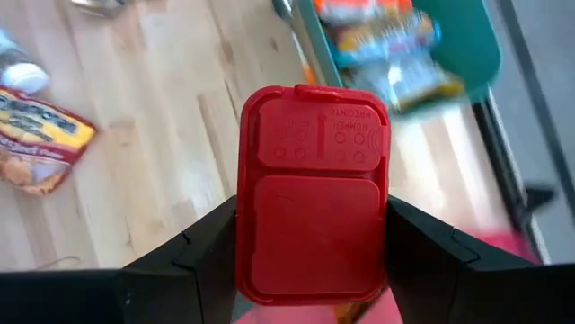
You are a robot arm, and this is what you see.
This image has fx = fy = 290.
Let me know the depth of the red-lidded spice tin. Measure in cm.
Answer:
8.5 centimeters
To pick up the red-lidded spice tin, how wide is it across? Measure in cm.
Answer:
4.5 centimeters
Measure the red-lidded spice tin for me, longest side. Measure in cm.
Answer:
6.4 centimeters
the depth at the green bin? Measure in cm.
Answer:
37.2 centimeters
What's the straight distance from the green bin seen at (467, 54) over to the red-lidded spice tin seen at (313, 194)? Measure in cm.
Answer:
39.3 centimeters
